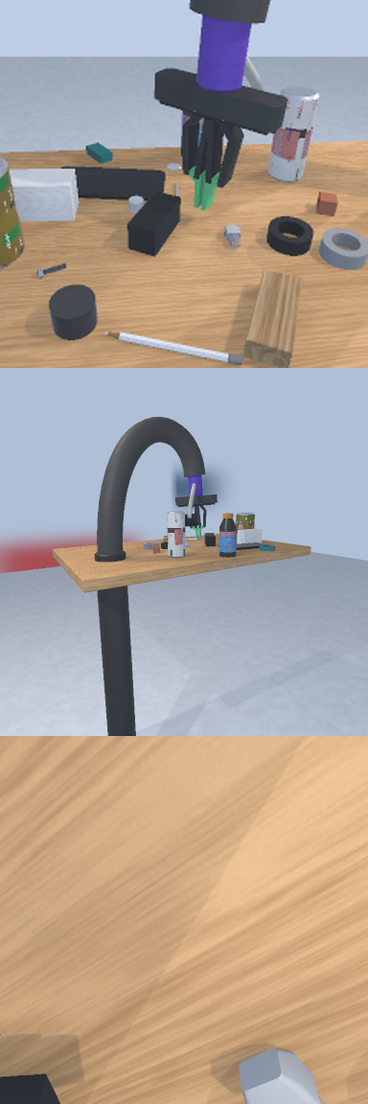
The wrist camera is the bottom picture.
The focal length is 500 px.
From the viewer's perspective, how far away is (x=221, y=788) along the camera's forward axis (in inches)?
3.86

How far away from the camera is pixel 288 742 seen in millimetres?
93

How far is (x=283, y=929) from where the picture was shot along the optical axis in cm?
11.8

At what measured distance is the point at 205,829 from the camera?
4.06 inches

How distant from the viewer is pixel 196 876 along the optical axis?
0.11m

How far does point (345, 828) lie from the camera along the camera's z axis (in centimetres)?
10.3

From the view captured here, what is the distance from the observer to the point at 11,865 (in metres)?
0.11

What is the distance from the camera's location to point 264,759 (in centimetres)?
9.5

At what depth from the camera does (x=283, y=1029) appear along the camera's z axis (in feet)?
0.46
